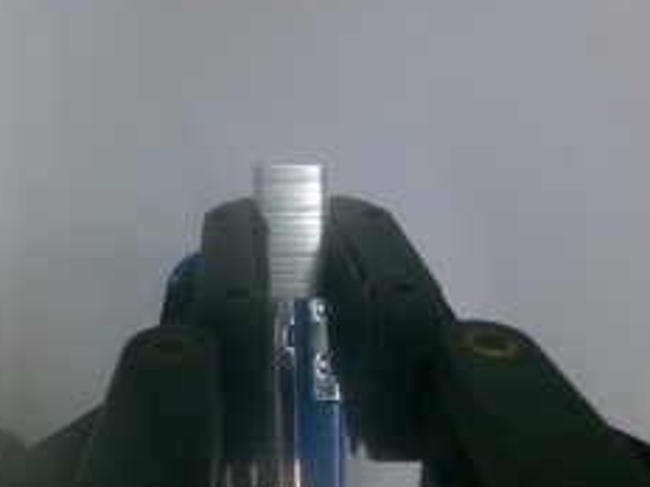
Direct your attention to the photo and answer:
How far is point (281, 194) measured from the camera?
0.107 metres

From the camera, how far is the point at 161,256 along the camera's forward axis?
0.208m

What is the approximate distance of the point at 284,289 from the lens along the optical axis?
10.4 cm

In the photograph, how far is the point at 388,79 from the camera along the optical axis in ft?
0.753

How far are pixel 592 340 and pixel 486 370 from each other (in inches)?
6.44

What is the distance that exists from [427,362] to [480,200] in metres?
0.155

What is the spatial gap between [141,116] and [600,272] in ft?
0.557

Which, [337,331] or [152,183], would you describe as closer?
[337,331]

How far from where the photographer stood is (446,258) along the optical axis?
0.217m

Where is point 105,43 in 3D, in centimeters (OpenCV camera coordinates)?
(-8.5, -7.8, 22.3)

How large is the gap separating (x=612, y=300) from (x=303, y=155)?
11.4cm

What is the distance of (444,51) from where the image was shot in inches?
9.21

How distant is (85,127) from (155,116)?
27 millimetres

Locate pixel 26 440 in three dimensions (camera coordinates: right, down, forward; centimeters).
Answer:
(-9.8, 6.5, 19.2)

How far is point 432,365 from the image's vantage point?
0.075 metres

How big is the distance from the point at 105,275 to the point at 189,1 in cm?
11.2

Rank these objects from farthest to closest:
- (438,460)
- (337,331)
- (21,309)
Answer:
(21,309) → (337,331) → (438,460)

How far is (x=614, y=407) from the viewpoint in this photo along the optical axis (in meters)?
0.212

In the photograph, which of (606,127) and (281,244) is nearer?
(281,244)

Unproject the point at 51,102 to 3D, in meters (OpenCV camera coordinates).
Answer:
(-0.103, -0.053, 0.216)

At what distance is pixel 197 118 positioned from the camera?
22.0cm

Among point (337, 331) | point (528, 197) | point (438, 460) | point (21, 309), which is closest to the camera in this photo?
point (438, 460)

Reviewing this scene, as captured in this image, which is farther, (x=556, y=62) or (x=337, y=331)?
(x=556, y=62)
